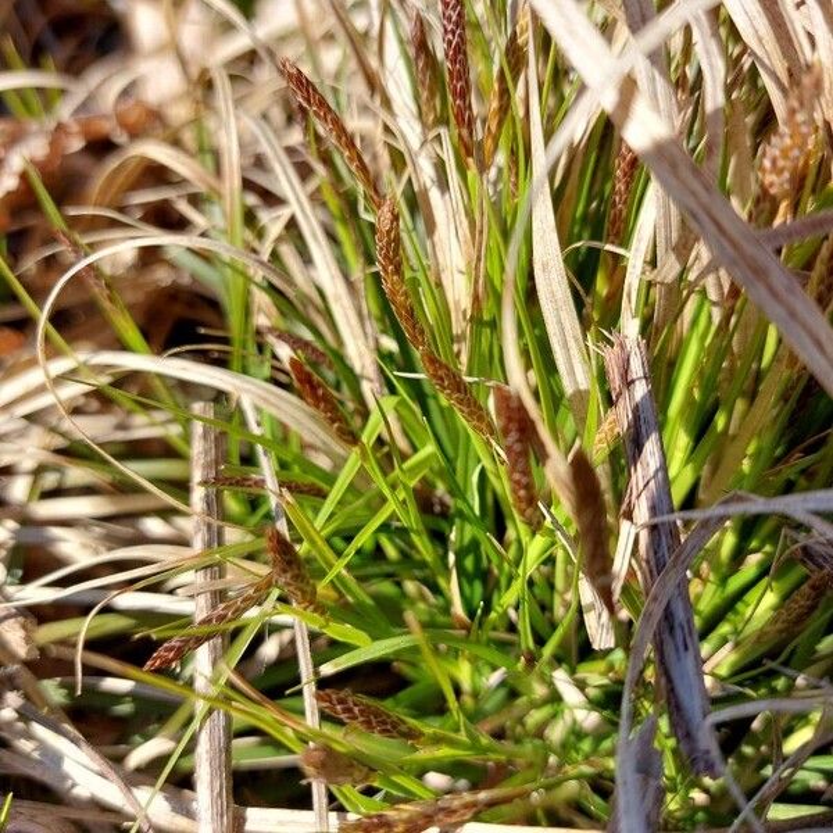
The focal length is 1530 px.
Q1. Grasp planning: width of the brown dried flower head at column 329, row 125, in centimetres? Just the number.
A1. 0.2

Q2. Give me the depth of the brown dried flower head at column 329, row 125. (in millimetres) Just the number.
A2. 150

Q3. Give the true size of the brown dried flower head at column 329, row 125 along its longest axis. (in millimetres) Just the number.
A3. 17

